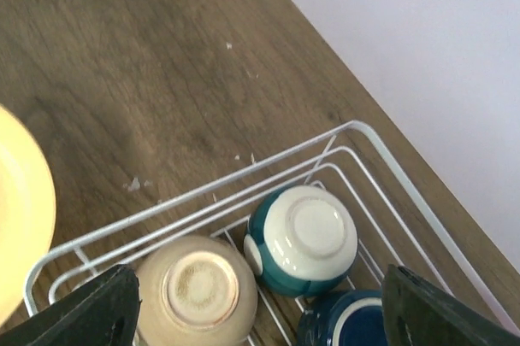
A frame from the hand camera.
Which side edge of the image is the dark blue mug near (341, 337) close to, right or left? right
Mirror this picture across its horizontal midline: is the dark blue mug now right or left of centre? right
